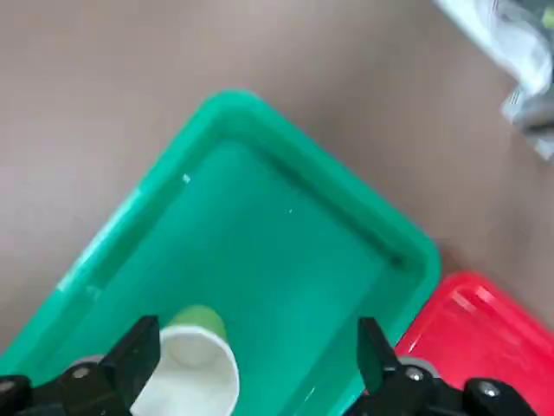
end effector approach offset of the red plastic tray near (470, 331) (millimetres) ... 179
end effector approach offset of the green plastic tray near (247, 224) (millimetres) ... 160
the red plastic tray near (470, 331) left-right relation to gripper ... right
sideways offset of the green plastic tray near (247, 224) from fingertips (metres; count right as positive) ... -0.024
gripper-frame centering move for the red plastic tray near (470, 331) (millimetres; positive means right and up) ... (202, -94)
